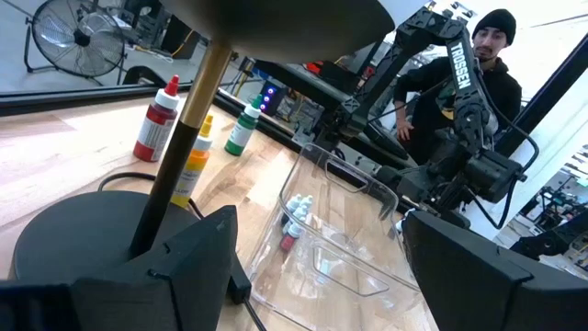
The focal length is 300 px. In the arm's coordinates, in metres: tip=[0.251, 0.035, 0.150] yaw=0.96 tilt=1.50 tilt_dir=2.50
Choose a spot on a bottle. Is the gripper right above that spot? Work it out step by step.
Bottle: pixel (162, 113)
Going straight down, the gripper lands: below the image
Gap right in the image ≈ -0.151 m
Gap up in the image ≈ 0.294 m
Image right, in the arm's axes = (cos(yaw), sin(yaw)) = (cos(0.96), sin(0.96)) = (0.574, 0.819)
Image up, in the arm's axes = (-sin(yaw), cos(yaw)) = (-0.819, 0.574)
Move = gap right × image right + gap up × image up = -0.151 × (0.574, 0.819) + 0.294 × (-0.819, 0.574) = (-0.327, 0.045) m
Target = tip + move = (0.251, 0.035) + (-0.327, 0.045) = (-0.076, 0.080) m
Distance to move = √((-0.327)² + 0.045²) = 0.330 m
Lined up (within 0.02 m)? 0.330 ≥ 0.02, so no
